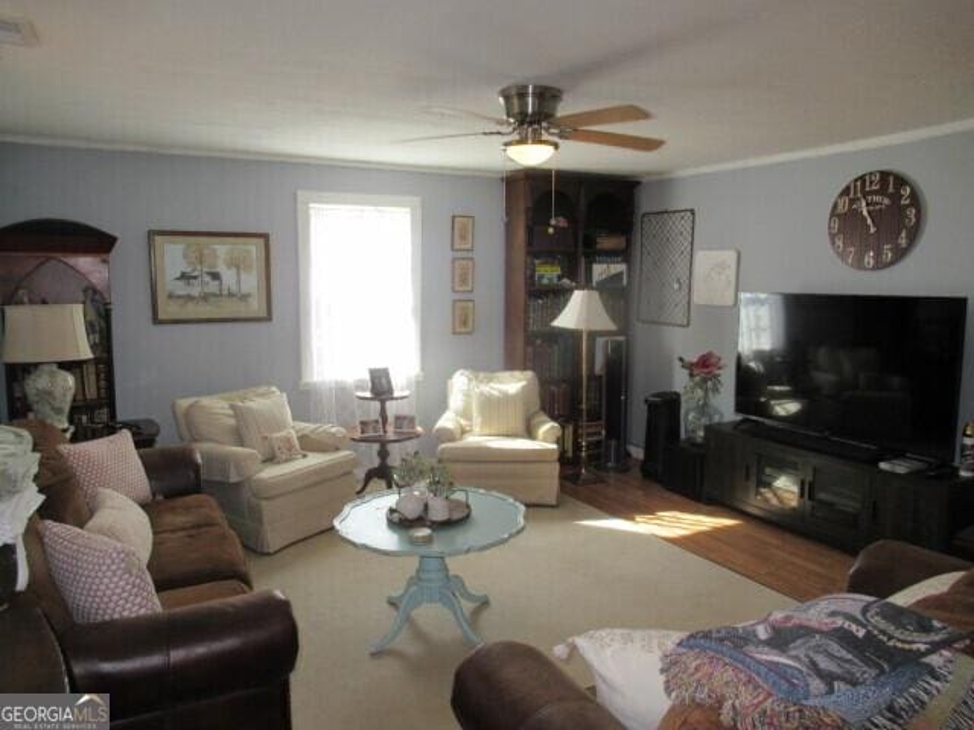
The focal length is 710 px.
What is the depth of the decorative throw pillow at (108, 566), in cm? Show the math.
Opposite edges: (39, 523), (162, 610)
Actual size ≈ 42.4 cm
Size in the image = √((162 - 39)² + (610 - 523)²) = 151 px
Distance from the camera = focal length · actual size / size in the image = 710 · 42.4 / 151 = 199.4 cm
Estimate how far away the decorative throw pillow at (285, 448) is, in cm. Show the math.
Opposite edges: (270, 450), (298, 441)
Actual size ≈ 18.3 cm
Size in the image = √((298 - 270)² + (450 - 441)²) = 29 px
Distance from the camera = focal length · actual size / size in the image = 710 · 18.3 / 29 = 448.0 cm
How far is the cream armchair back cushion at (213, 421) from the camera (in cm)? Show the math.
Opposite edges: (185, 423), (236, 423)
Actual size ≈ 30.5 cm
Size in the image = 236 - 185 = 51 px
Distance from the camera = focal length · actual size / size in the image = 710 · 30.5 / 51 = 424.6 cm
